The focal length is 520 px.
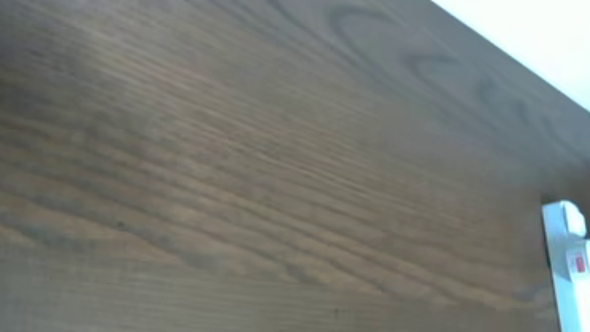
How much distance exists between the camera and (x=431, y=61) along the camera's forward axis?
58.1cm

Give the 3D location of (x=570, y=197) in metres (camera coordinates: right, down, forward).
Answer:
(0.383, 0.044, 0.726)

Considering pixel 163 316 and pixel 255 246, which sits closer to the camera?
pixel 163 316

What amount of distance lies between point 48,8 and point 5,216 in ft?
0.41

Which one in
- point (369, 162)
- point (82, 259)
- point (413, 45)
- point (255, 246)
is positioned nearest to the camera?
point (82, 259)

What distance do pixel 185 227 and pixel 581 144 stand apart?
0.72 meters

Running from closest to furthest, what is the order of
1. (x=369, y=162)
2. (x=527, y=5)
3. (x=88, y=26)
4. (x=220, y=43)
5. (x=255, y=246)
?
(x=88, y=26)
(x=255, y=246)
(x=220, y=43)
(x=369, y=162)
(x=527, y=5)

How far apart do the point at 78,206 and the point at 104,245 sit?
25mm

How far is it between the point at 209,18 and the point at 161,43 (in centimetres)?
5.1

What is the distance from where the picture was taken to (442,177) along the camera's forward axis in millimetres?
528

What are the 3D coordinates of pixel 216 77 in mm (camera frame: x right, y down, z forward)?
(-56, -62, 372)

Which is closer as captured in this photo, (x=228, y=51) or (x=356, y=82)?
(x=228, y=51)

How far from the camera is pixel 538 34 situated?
0.69 m

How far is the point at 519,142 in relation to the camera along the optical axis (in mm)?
667

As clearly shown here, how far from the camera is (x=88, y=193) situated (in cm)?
28.5

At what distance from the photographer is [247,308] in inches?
12.96

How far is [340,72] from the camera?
0.47m

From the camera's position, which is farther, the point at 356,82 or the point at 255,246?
the point at 356,82

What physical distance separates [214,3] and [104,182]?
16.9 centimetres

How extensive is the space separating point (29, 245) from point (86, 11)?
0.15m

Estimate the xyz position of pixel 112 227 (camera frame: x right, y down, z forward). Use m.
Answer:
(-0.103, 0.035, 0.288)

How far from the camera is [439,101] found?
22.33 inches

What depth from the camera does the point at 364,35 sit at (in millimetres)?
509
